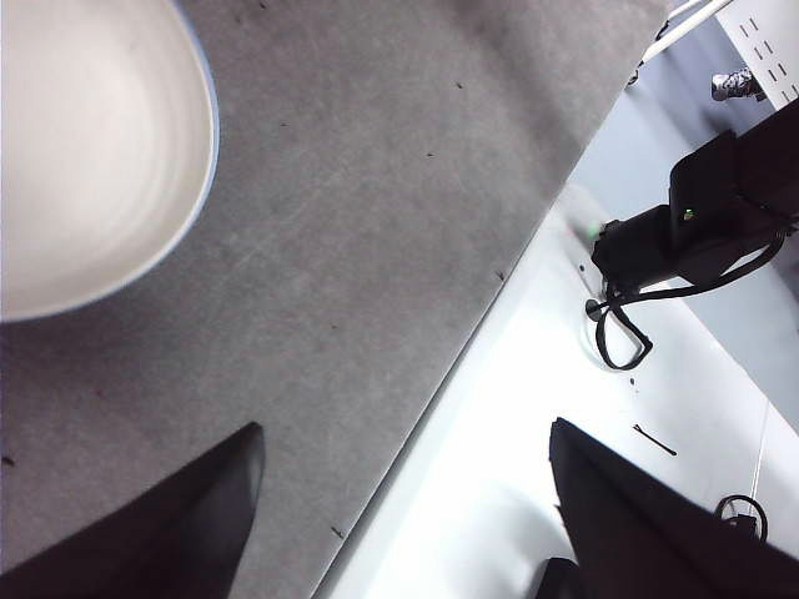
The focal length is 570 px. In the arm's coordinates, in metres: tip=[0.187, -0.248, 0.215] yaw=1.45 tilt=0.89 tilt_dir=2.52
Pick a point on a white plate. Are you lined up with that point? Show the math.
White plate: at (88, 150)
Where the gripper would land if lowered vertically: (208, 494)
Error right in the picture: about -0.082 m
Error up in the picture: about 0.153 m
Picture right, in the arm's axes = (cos(yaw), sin(yaw)) = (cos(1.45), sin(1.45)) = (0.121, 0.993)
Picture up, in the arm's axes = (-sin(yaw), cos(yaw)) = (-0.993, 0.121)
Move = error right * picture right + error up * picture up = -0.082 * (0.121, 0.993) + 0.153 * (-0.993, 0.121) = (-0.162, -0.063) m
Target = tip + move = (0.187, -0.248) + (-0.162, -0.063) = (0.025, -0.311) m
Length of the move = sqrt((-0.162)^2 + (-0.063)^2) = 0.174 m
Lined up (within 0.02 m)? 0.174 >= 0.02, so no
